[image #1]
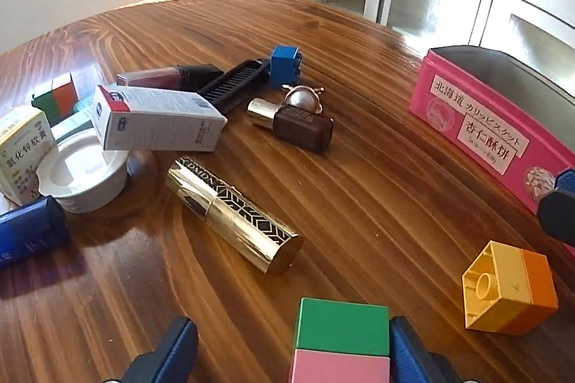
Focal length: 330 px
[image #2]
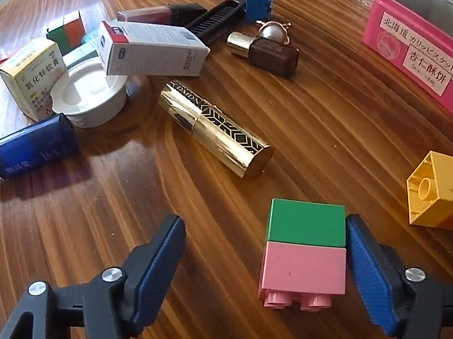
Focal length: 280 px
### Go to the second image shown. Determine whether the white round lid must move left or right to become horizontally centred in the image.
right

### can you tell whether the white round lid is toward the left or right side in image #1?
left

